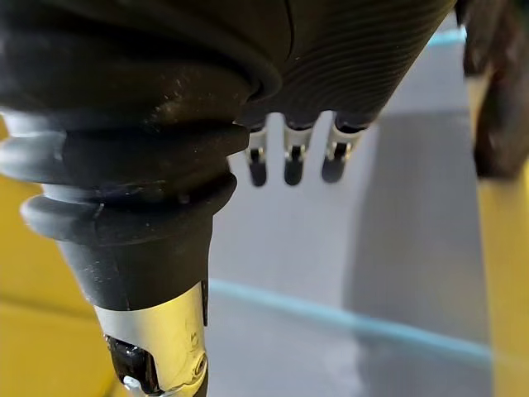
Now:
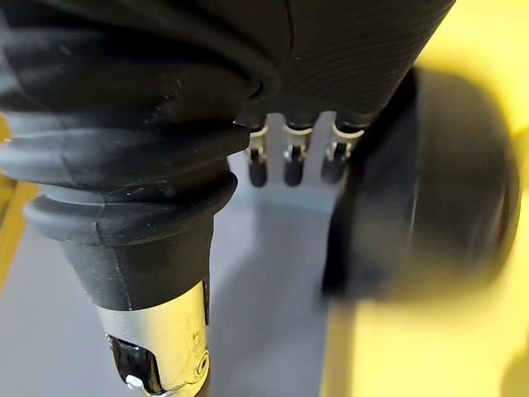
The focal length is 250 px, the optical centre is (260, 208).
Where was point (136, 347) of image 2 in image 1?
on the gripper
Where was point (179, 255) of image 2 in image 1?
on the gripper
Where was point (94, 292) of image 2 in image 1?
on the gripper
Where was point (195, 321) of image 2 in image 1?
on the gripper
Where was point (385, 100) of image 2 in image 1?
on the gripper
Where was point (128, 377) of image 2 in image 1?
on the gripper
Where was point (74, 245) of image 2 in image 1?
on the gripper
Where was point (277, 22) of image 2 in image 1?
on the gripper
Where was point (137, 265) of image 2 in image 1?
on the gripper
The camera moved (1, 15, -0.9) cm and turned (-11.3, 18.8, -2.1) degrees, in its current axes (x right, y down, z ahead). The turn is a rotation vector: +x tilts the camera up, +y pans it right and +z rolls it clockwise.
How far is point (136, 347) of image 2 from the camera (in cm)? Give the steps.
In image 1: it moves with the camera, so can't triangulate
Depth ≈ 7.8 cm
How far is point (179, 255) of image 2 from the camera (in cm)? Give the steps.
In image 1: it moves with the camera, so can't triangulate
Depth ≈ 7.0 cm
